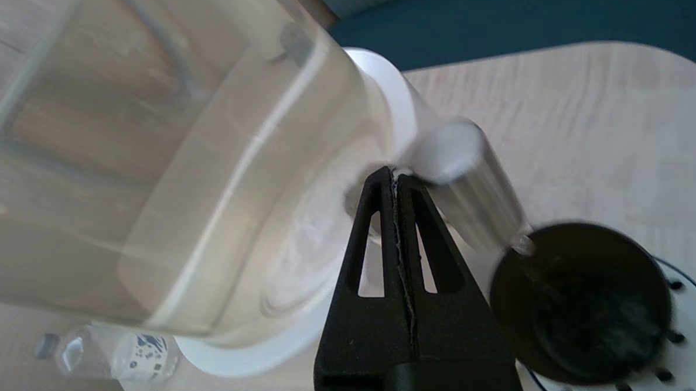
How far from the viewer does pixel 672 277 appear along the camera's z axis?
0.236m

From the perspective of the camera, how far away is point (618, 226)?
310 millimetres

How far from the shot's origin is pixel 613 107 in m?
0.358

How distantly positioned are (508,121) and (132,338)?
1.997 feet

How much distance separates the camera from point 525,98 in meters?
0.428

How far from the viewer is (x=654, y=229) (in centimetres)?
29.3

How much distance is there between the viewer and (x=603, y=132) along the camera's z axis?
0.354m

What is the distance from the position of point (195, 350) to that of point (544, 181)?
33.5 centimetres

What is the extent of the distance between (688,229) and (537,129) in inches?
6.43

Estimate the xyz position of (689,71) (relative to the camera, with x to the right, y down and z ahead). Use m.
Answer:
(0.304, -0.111, 0.331)

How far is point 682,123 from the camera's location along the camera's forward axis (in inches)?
12.41

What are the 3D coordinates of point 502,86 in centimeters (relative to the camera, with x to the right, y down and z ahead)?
(18.7, -13.2, 45.8)

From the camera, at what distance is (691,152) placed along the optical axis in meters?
0.301

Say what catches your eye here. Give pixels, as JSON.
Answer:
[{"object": "small clear bottle", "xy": [116, 356]}, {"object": "tap", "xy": [473, 187]}]
